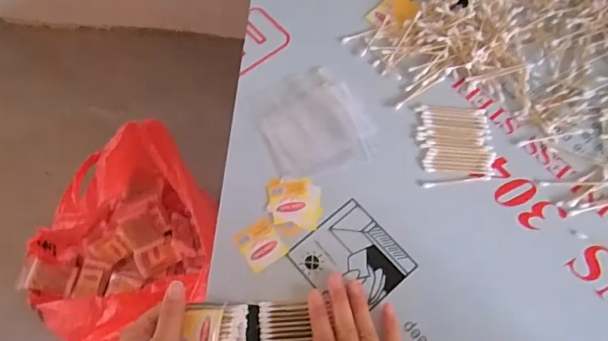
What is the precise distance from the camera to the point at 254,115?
0.528m

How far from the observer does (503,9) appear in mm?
571

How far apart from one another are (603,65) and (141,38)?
95.1 cm

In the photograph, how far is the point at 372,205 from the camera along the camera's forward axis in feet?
1.616

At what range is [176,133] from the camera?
3.916ft

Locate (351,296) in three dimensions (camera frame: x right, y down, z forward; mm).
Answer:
(43, 115, 440)

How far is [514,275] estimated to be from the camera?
0.469 meters

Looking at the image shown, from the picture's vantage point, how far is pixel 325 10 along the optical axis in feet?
1.946

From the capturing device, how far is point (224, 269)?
17.94 inches

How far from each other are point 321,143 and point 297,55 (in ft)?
0.392

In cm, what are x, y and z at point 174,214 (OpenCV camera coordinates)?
(-24.0, 8.1, 89.0)

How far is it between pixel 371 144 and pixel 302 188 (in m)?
0.089

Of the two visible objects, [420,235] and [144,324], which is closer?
[144,324]

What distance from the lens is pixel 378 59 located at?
56.6 cm

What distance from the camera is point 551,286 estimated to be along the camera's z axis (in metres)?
0.459

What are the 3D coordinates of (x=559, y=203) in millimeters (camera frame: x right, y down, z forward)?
(263, 34, 497)

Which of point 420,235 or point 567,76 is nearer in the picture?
point 420,235

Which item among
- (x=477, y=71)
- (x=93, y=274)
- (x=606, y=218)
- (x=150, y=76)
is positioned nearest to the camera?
(x=606, y=218)

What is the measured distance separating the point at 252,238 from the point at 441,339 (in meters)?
0.212

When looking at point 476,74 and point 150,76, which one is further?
point 150,76

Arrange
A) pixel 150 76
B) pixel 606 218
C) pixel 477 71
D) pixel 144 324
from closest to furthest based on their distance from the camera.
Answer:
pixel 144 324, pixel 606 218, pixel 477 71, pixel 150 76

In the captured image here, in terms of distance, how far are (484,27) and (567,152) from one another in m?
0.172

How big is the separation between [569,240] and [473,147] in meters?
0.131
